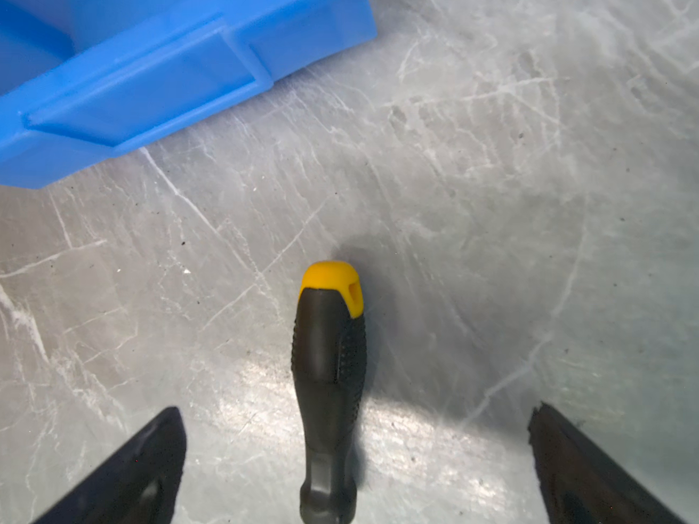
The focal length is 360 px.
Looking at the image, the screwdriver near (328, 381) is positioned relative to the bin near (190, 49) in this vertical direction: down.
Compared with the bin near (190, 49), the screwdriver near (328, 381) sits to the right in the photo.
